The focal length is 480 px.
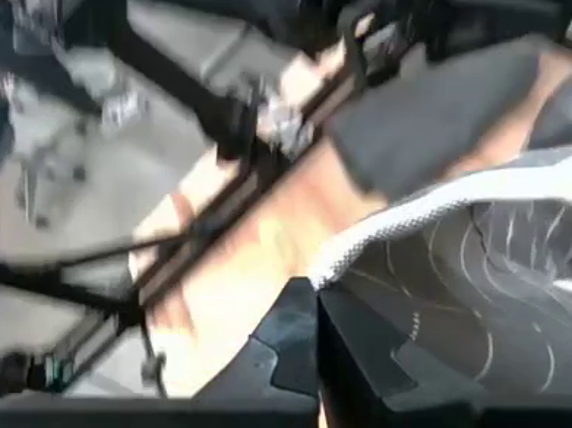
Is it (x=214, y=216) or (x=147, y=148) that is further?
(x=147, y=148)

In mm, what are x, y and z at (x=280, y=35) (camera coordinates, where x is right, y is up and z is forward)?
(-6, 169, 452)

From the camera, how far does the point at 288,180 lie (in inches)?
29.94

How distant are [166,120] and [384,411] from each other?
8.313ft

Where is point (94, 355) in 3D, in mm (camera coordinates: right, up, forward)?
(-357, -264, 866)

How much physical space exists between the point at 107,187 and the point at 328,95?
6.814 feet

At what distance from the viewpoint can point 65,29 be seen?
488mm

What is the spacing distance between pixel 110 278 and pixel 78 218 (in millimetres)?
2007

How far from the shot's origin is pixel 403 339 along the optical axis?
2.92 inches

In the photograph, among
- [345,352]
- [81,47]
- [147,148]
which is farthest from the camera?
[147,148]

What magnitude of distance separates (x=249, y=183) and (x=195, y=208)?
13.8cm

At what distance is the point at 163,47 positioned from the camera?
578 mm

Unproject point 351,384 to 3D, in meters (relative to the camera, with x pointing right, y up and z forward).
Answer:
(0.010, -0.027, 0.074)

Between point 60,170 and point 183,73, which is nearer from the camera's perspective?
point 183,73

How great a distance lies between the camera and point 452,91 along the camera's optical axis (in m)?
0.60

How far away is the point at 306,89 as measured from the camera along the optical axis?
0.81 meters

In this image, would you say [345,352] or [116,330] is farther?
[116,330]

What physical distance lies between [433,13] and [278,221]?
460mm

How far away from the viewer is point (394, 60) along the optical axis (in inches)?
13.34

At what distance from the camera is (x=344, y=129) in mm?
652

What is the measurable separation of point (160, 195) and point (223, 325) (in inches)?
63.34

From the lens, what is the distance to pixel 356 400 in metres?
0.07

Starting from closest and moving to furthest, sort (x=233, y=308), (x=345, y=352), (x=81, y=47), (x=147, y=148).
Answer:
(x=345, y=352) → (x=81, y=47) → (x=233, y=308) → (x=147, y=148)
